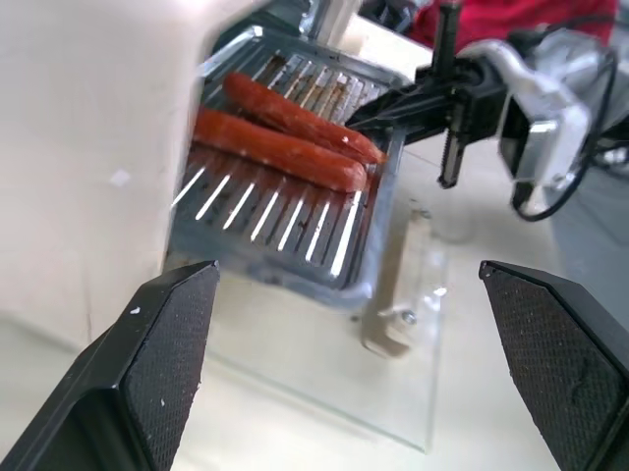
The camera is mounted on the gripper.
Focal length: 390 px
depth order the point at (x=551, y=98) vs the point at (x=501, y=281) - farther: the point at (x=551, y=98)
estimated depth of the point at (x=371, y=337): 0.249 meters
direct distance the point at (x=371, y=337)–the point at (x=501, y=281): 0.167 meters
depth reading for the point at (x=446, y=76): 0.255 meters
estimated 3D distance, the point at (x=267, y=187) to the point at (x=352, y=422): 0.136 meters
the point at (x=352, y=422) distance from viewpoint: 0.212 meters
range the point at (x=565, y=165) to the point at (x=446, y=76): 0.094 meters
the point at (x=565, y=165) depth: 0.218 meters
